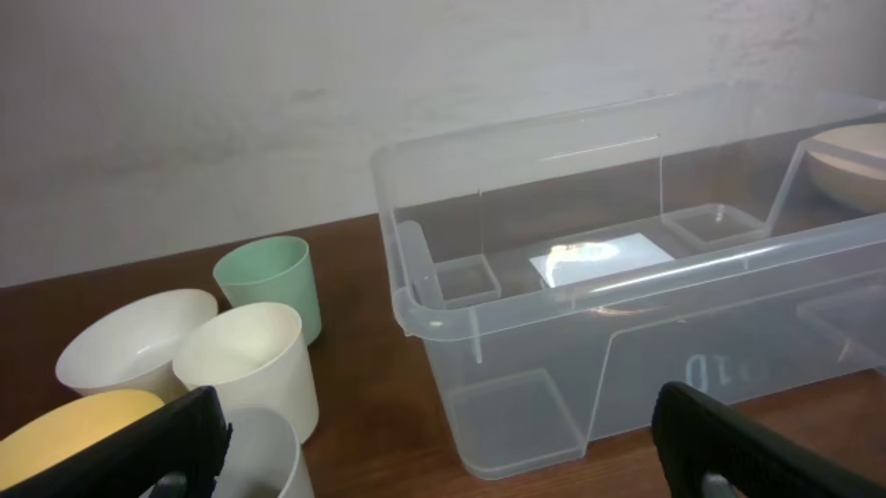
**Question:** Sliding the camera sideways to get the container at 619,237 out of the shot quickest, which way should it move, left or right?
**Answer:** Left

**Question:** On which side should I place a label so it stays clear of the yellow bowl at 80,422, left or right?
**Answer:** Right

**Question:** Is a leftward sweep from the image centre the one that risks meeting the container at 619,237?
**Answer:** No

